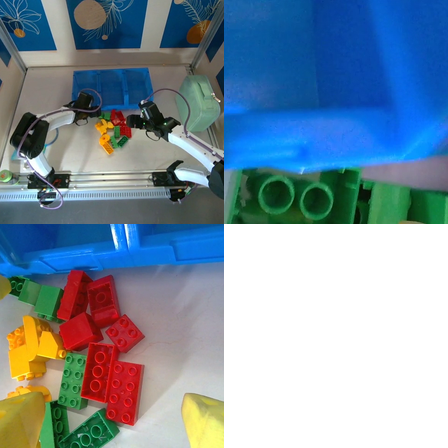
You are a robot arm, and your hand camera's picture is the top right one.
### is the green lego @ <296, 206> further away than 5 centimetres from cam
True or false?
true

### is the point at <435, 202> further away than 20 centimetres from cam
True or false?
false

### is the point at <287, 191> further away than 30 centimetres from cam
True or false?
false

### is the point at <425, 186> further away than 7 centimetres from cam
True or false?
true

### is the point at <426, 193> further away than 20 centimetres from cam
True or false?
false

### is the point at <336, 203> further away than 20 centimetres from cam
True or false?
false

